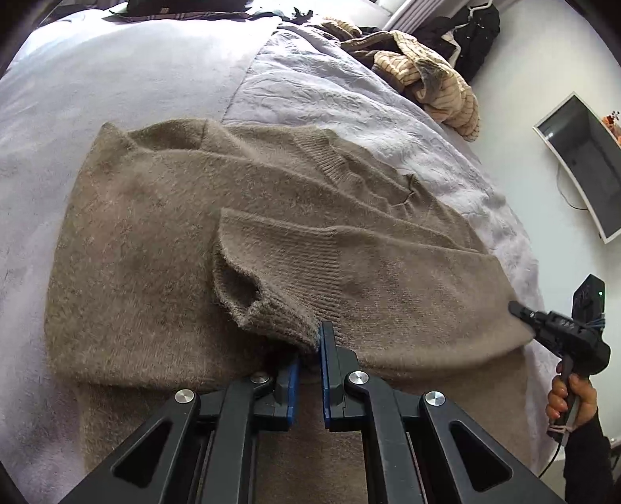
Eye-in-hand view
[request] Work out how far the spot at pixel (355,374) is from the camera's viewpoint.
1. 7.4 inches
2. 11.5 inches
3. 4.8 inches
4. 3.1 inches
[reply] 4
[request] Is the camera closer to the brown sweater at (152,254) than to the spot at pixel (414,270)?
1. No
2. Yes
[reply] 2
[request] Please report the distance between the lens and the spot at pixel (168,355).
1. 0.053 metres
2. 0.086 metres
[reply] 2
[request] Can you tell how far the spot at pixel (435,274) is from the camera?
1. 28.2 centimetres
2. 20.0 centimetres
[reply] 2
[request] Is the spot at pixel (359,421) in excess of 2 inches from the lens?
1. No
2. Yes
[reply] 2
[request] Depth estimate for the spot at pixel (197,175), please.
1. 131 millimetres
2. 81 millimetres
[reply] 1
